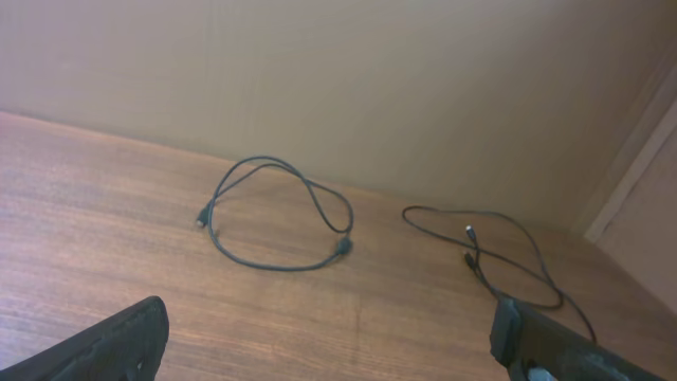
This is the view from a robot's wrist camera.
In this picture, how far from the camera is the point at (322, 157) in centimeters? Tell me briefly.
The point at (322, 157) lies at roughly 62.6 cm from the camera.
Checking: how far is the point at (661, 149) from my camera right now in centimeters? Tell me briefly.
Measured from the camera, the point at (661, 149) is 56.9 cm away.
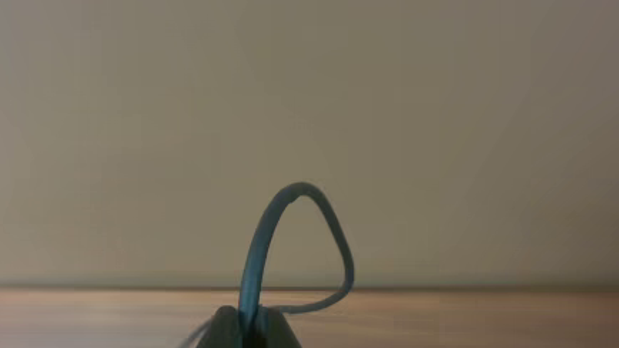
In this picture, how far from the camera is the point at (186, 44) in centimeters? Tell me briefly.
The point at (186, 44) lies at roughly 32.8 cm from the camera.
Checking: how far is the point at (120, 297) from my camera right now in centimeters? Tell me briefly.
Measured from the camera, the point at (120, 297) is 54.7 cm away.
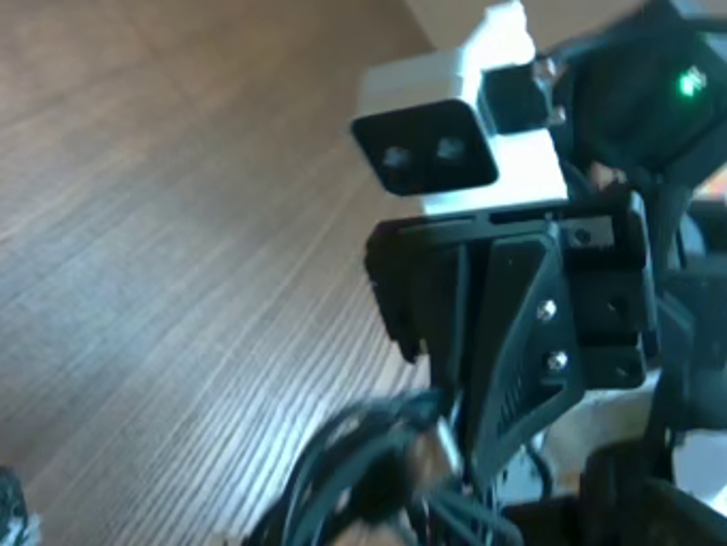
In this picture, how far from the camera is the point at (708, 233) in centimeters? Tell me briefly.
The point at (708, 233) lies at roughly 31.6 cm from the camera.
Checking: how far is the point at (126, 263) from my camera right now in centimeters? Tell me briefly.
Measured from the camera, the point at (126, 263) is 36.6 cm away.
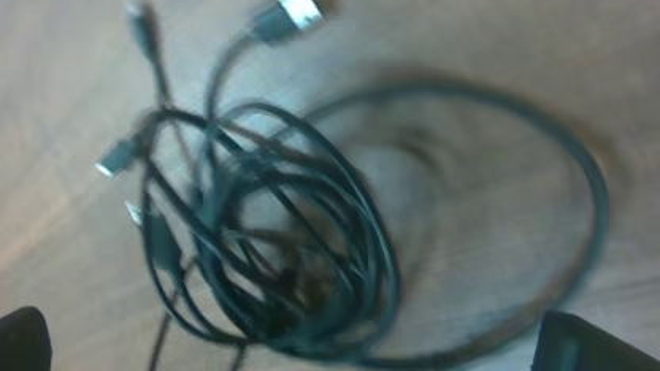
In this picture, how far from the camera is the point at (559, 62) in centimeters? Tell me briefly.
The point at (559, 62) lies at roughly 15.0 cm from the camera.
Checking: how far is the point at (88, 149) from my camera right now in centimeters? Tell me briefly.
Measured from the camera, the point at (88, 149) is 31.7 cm away.
